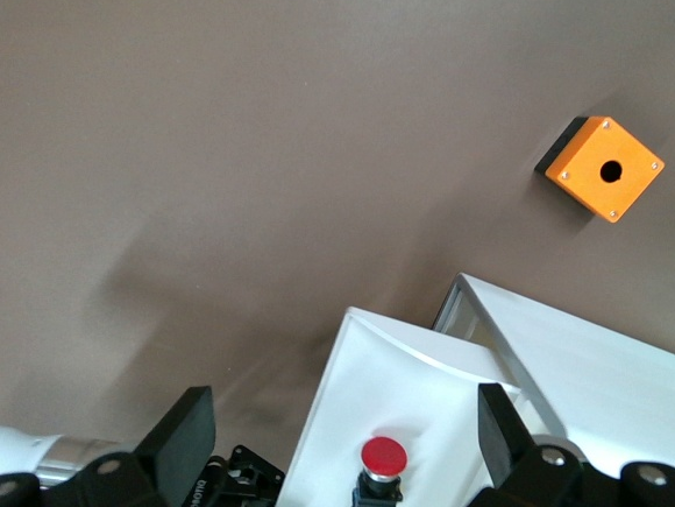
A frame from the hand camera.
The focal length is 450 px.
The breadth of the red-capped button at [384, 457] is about 3.5 cm.
